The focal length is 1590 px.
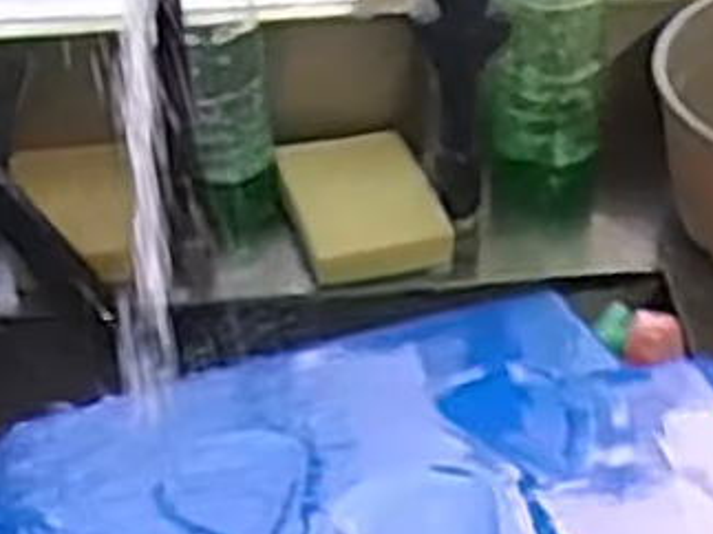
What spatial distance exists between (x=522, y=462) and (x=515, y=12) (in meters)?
0.340

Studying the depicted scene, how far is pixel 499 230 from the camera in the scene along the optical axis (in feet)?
3.120

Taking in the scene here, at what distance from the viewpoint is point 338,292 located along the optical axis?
0.869 meters

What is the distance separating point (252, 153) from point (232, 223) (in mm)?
45

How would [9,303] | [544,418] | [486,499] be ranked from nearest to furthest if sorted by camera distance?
[486,499], [544,418], [9,303]

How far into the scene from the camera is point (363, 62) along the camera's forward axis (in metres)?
0.954

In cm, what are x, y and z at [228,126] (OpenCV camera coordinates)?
(-7.0, -7.7, 87.3)

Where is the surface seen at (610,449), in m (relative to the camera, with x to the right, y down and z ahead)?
(0.090, 0.064, 0.560)

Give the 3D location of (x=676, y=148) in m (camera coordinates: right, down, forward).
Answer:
(0.171, -0.063, 0.844)

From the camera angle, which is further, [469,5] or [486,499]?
[469,5]

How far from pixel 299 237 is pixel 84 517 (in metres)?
0.323

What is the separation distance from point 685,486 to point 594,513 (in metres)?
0.034

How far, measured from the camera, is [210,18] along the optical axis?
2.751ft

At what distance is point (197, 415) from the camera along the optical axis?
634 mm

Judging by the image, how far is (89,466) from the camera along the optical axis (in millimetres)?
623

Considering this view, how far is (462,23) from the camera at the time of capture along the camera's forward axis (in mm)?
806

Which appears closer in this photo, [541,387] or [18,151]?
[541,387]

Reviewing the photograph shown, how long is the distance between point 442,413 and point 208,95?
0.325m

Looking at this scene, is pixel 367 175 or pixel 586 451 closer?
pixel 586 451

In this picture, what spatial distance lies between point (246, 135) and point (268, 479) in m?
0.340

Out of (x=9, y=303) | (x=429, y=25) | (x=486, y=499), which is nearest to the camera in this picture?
(x=486, y=499)

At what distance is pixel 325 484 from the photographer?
1.859 feet

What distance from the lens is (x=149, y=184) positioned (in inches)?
22.54
